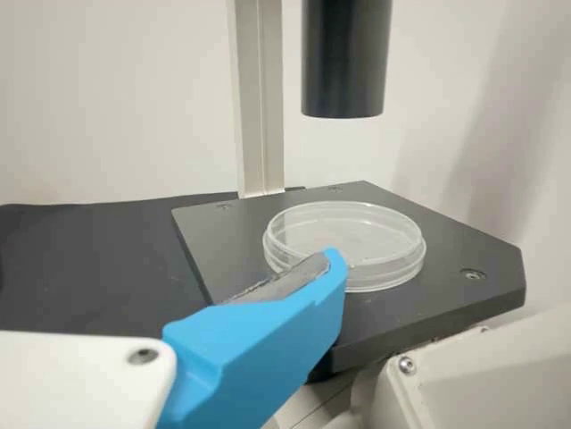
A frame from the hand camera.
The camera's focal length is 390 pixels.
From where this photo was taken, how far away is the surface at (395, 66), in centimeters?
About 41.6 cm.
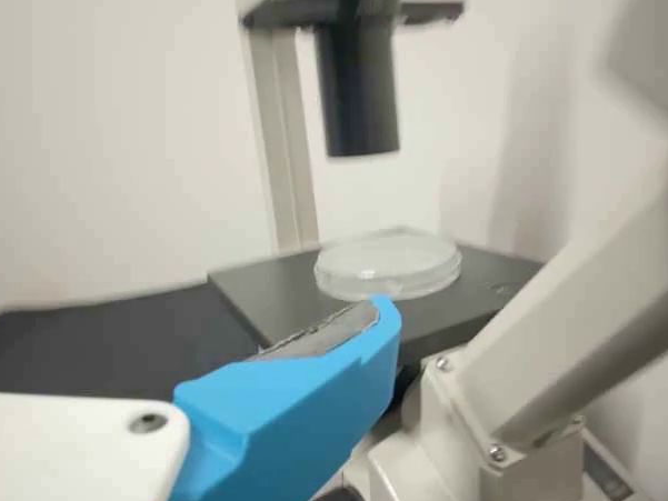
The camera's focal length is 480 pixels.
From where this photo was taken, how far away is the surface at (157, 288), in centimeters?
About 101.8 cm.
